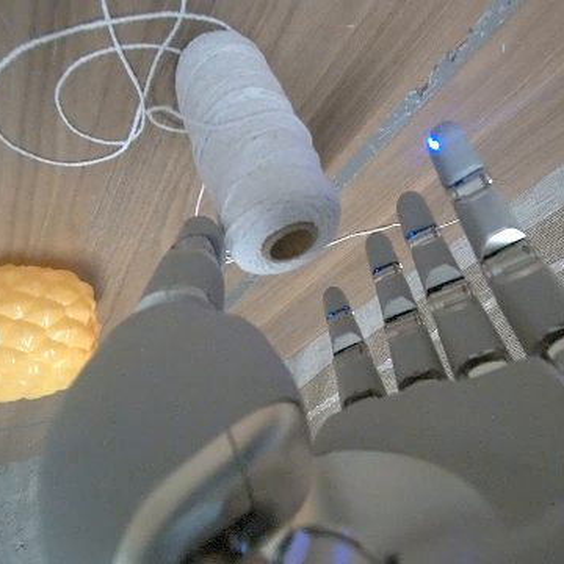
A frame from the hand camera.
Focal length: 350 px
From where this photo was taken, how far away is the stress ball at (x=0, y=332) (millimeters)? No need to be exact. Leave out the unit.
207
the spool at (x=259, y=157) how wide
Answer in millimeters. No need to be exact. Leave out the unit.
49
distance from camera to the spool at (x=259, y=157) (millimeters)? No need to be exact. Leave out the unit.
132
